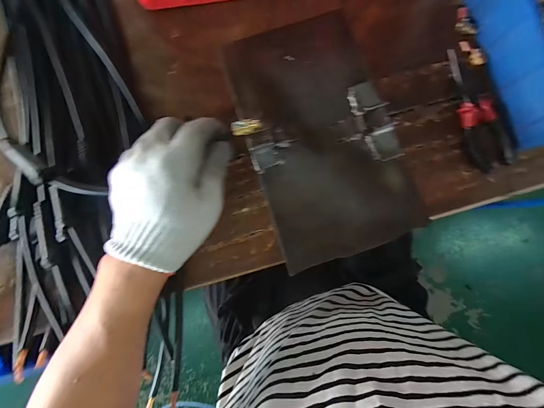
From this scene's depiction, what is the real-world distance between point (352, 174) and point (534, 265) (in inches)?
48.45

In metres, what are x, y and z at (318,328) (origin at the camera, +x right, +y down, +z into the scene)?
(0.057, 0.152, 0.339)

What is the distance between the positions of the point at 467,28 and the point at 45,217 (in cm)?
56.0

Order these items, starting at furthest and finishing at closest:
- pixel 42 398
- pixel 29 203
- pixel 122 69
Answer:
pixel 122 69 > pixel 29 203 > pixel 42 398

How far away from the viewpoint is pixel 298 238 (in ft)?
1.089

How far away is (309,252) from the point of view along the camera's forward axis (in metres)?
0.331

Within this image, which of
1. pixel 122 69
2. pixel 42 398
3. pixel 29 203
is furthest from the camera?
pixel 122 69

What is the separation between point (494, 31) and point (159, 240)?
17.69 inches

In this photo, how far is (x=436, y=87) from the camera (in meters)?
0.363

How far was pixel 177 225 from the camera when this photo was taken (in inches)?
8.96

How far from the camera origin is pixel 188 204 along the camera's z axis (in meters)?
0.232

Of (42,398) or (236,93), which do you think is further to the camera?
(236,93)

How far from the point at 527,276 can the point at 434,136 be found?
3.739 feet

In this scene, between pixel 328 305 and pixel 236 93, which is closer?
pixel 236 93

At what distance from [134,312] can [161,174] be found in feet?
0.414

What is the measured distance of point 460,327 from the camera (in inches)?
41.98

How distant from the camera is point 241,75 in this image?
0.341m

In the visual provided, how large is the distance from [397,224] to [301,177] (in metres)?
0.126

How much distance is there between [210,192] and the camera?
25.2cm

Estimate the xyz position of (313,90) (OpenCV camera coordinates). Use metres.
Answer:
(0.051, -0.141, 0.345)

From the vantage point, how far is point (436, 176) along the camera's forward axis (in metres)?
0.355

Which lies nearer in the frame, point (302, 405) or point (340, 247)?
point (302, 405)

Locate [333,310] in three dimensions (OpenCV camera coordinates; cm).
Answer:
(8.2, 14.4, 37.2)
